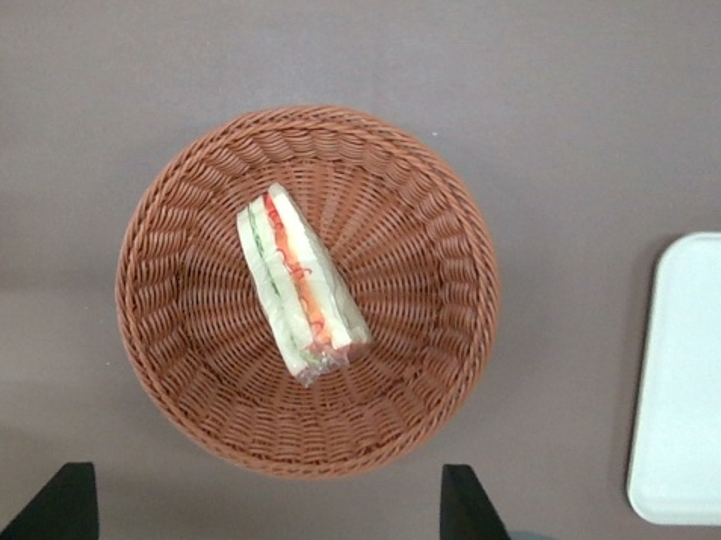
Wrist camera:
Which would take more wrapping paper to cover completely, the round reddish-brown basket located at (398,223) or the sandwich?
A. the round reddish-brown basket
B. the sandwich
A.

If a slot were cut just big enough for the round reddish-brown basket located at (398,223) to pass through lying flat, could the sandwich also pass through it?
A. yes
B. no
A.

